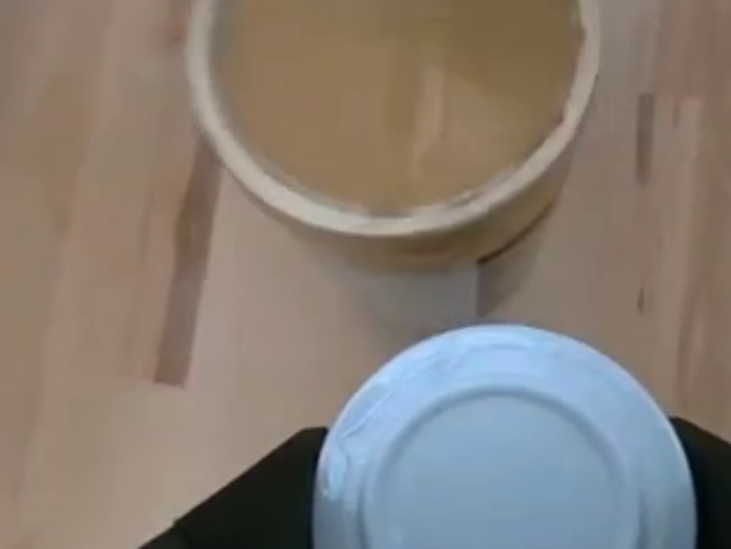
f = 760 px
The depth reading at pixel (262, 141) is 10.8 cm.
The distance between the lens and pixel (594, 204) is 21.0 cm.
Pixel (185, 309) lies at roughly 22.1 cm from the camera.
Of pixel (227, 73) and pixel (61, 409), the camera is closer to pixel (227, 73).
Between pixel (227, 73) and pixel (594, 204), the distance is 13.0 cm.
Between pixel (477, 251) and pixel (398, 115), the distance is 2.3 cm.
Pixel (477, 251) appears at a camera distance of 11.2 cm.
